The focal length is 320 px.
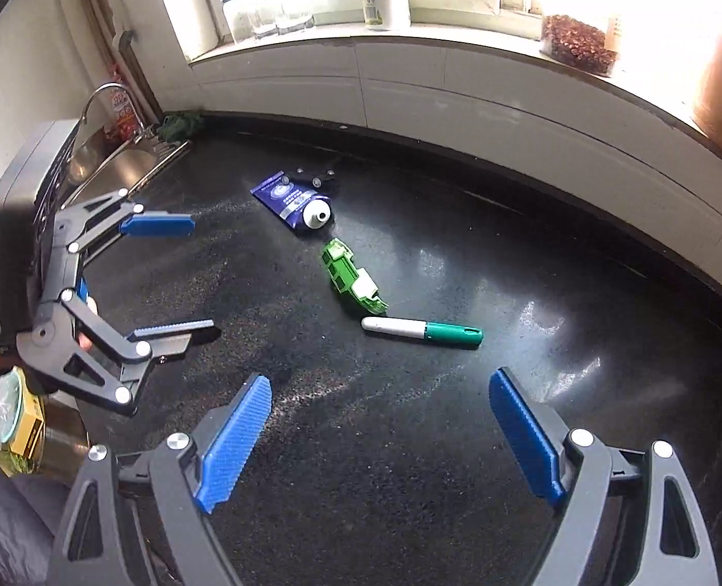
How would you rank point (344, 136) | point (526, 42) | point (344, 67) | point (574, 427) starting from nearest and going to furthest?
point (574, 427) < point (526, 42) < point (344, 67) < point (344, 136)

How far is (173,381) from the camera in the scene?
0.886ft

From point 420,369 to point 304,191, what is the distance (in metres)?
0.249

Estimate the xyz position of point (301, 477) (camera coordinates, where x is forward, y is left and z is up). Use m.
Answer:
(0.210, 0.048, -0.142)

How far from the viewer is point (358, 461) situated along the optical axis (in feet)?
0.695

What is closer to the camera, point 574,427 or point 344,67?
point 574,427

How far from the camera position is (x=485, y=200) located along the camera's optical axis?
0.330 metres

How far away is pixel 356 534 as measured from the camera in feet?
0.592

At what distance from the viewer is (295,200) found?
359 mm

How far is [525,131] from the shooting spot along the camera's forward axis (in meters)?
0.250

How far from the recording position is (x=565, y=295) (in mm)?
252

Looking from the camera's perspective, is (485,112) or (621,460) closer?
(621,460)

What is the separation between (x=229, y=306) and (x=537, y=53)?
390 millimetres

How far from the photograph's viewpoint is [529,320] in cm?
24.7

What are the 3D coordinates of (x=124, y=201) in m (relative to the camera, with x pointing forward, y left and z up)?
(0.188, 0.188, 0.071)

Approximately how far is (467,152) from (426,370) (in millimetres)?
243

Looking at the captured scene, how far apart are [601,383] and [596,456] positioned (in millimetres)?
207

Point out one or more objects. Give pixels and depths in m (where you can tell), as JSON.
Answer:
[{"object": "tube", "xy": [292, 202], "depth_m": 0.359}, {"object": "counter", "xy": [431, 469], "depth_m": 0.200}, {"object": "sink", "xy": [118, 161]}, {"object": "marker", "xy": [421, 330], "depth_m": 0.247}, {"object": "green rag", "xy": [176, 126], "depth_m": 0.565}]
